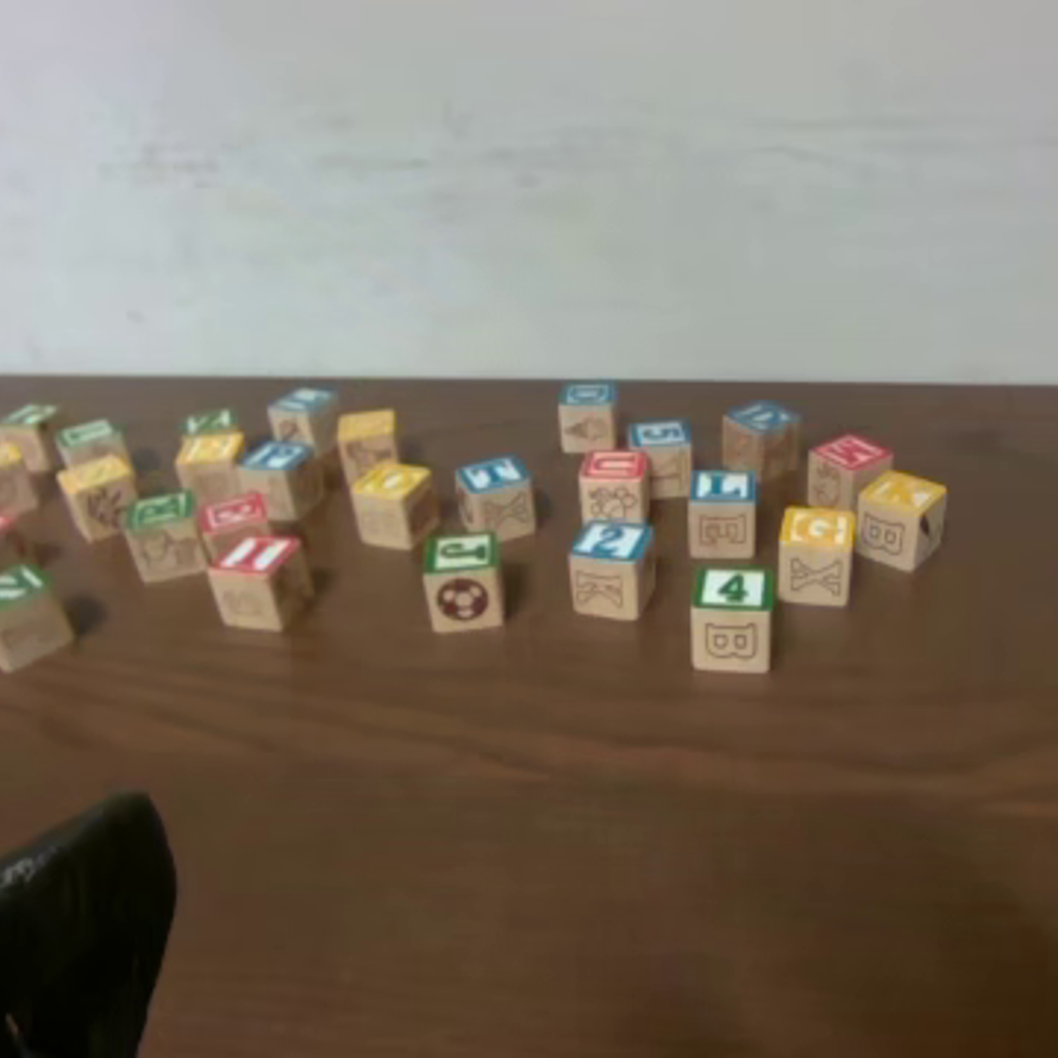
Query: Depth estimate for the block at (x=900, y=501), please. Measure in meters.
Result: 0.420
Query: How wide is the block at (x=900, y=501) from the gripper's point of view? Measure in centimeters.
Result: 4.0
